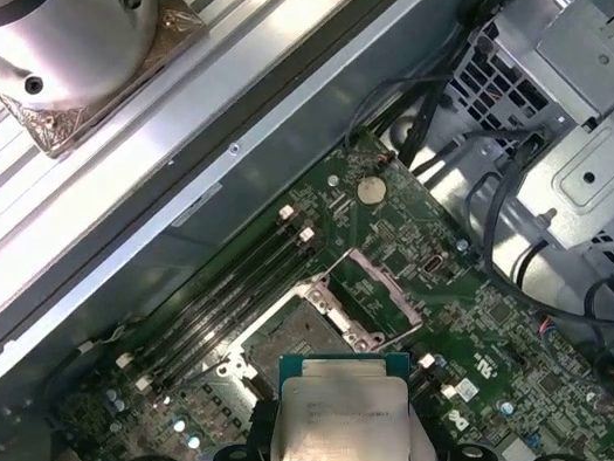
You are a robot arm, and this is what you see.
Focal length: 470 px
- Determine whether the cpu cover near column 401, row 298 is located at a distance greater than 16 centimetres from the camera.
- yes
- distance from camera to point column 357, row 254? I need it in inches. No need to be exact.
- 13 inches
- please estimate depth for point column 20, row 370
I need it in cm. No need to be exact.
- 23 centimetres
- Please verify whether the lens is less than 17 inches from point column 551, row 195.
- yes
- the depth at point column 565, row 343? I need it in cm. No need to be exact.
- 31 centimetres
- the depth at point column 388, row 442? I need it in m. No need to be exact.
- 0.15 metres
